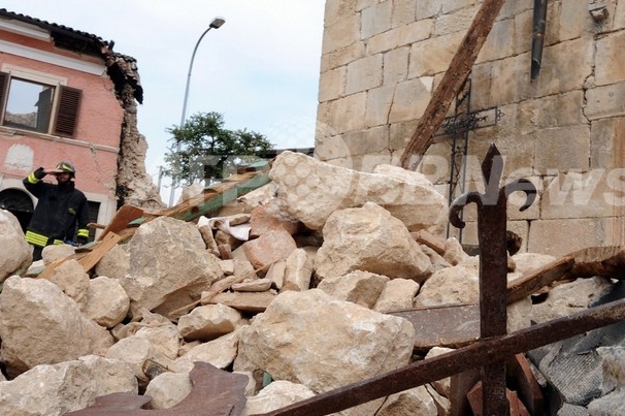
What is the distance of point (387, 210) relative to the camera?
371 cm

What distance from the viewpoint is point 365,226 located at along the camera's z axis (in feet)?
10.7

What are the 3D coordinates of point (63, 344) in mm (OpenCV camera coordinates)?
(-922, 505, 2617)

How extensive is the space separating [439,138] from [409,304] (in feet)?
13.7

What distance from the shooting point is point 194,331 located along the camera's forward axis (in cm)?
293

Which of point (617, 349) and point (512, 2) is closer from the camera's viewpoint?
point (617, 349)

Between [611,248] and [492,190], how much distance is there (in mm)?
1480

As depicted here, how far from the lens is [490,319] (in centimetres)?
164

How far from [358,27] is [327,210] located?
16.8 ft

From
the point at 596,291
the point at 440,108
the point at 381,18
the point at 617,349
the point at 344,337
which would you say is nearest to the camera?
the point at 617,349

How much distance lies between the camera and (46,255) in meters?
3.82

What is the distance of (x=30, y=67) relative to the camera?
1831cm

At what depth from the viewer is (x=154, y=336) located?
2944mm

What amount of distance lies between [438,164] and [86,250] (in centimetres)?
405

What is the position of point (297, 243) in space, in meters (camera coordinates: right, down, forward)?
(-0.08, 0.20, 3.83)

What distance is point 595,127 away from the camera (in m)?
5.56

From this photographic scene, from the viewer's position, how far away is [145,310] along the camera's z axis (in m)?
3.19

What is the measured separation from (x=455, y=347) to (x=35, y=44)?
18.2 metres

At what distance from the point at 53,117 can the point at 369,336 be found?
18.0m

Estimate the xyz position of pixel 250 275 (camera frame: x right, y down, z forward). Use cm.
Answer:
(-30, 33, 337)

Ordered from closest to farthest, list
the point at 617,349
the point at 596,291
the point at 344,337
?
the point at 617,349
the point at 344,337
the point at 596,291

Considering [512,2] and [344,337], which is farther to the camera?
[512,2]

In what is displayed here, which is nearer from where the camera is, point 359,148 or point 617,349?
point 617,349
